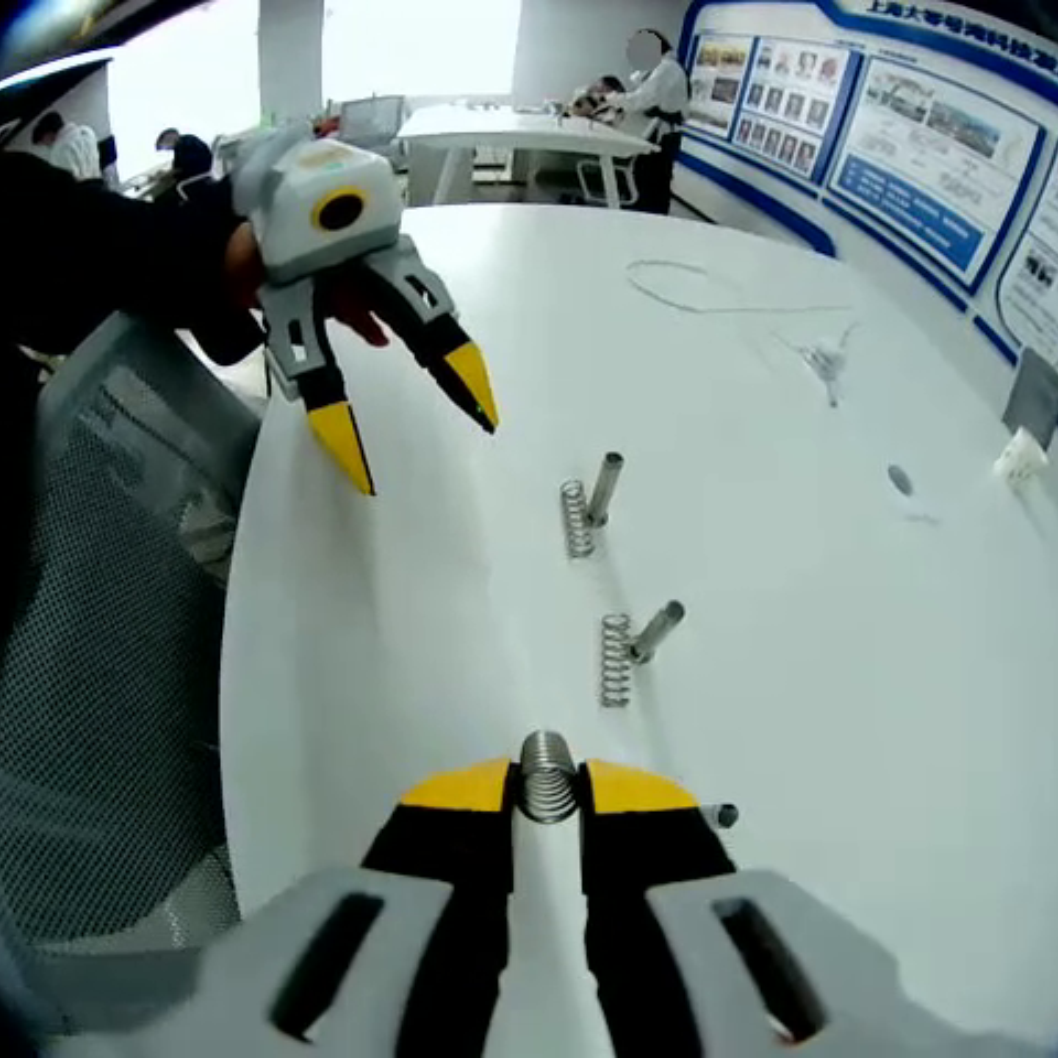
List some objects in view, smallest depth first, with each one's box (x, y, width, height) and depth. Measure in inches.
1. metal rod: [630, 600, 55, 63]; 9.5 in
2. metal rod: [586, 452, 38, 75]; 10.2 in

